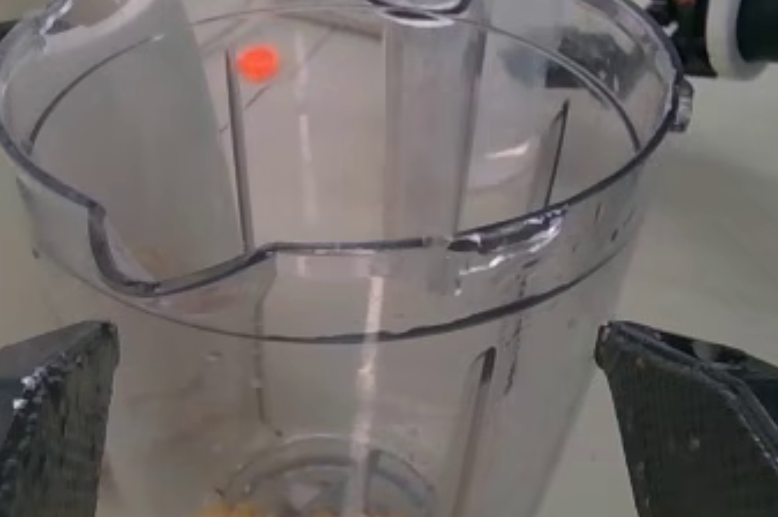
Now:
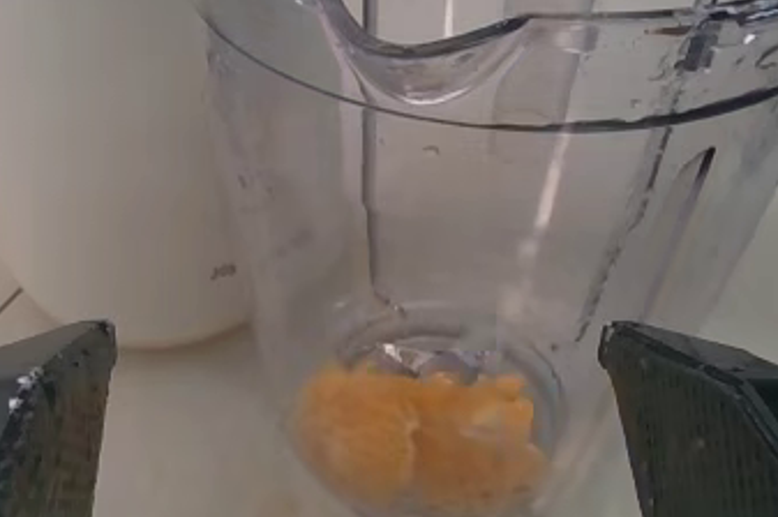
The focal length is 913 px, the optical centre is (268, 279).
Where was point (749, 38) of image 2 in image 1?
[496, 261]
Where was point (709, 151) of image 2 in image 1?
[491, 350]
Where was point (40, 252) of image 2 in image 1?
out of view
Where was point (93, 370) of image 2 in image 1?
on the gripper
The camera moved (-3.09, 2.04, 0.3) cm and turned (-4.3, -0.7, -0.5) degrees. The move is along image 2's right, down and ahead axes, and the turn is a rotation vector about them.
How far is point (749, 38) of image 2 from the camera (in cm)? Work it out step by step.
Match in image 1: (496, 261)
Lens distortion: too large to triangulate
Depth ~ 11.9 cm
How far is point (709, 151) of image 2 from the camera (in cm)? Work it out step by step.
Match in image 1: (491, 350)
Lens distortion: small
With the camera's turn undone = (491, 350) rotated by (4.3, 0.7, 0.5) degrees = (502, 283)
Parallax in x = 502 - 709 = -207 px
Pixels from centre = 502 - 268 = 234 px
Depth = (focal length * move right - pixels from centre * move ahead) / parallax = (913 * (-3.09) - 234 * 0.3) / (-207) = (-2821.17 - 70.2) / (-207) = -2891.37 / (-207) = 14.0 cm
